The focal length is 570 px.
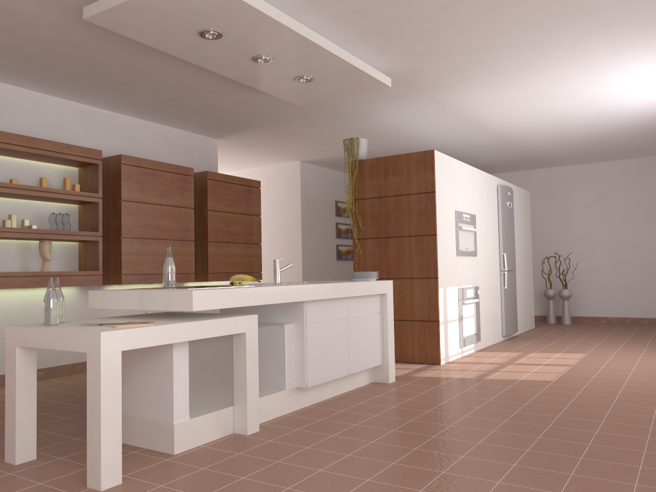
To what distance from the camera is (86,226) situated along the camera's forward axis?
5098 mm

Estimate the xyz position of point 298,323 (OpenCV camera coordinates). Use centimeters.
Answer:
(-19, 50, 362)

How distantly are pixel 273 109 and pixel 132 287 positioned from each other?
227 centimetres

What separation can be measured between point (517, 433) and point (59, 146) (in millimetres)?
4084

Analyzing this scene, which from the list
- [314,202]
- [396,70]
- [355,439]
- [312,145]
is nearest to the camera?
[355,439]

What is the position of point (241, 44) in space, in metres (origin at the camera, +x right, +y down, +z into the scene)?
(-0.56, -1.31, 3.68)

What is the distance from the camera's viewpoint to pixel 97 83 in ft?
15.7

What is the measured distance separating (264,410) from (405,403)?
970 mm

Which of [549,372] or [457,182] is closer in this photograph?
[549,372]

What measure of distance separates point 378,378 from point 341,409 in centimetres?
91

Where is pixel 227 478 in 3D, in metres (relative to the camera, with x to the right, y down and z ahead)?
(-0.43, 0.99, 2.43)

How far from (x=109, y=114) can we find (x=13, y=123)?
3.20ft

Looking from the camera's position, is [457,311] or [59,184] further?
[457,311]

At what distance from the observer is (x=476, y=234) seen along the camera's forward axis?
6.20m

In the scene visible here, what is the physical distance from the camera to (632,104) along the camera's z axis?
18.7 ft

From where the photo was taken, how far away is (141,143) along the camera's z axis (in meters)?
5.89

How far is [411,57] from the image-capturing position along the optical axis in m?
4.33

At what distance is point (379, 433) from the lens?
3.06m

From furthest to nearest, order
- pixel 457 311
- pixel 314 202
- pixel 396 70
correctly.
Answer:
pixel 314 202 > pixel 457 311 > pixel 396 70

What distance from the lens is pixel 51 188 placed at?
4642mm

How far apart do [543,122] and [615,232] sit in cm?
329

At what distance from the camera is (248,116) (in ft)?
19.2

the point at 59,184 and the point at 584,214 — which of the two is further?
the point at 584,214
